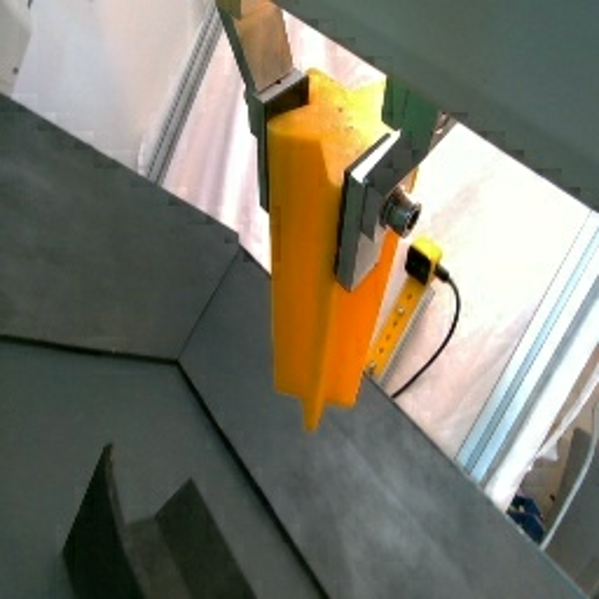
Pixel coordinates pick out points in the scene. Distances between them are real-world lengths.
The straight-line distance between pixel column 122, row 141 and pixel column 76, row 380 is 757 millimeters.
The nearer to the camera, of pixel column 338, row 204 and pixel column 536, row 244, is pixel column 338, row 204.
Between pixel column 76, row 380 and pixel column 122, row 141, the greater distance from the camera belongs to pixel column 122, row 141.
The nearer to the camera, of pixel column 396, row 431 and pixel column 178, row 101, is pixel column 396, row 431.
The distance from the camera to pixel column 256, row 511 is 432 millimeters.
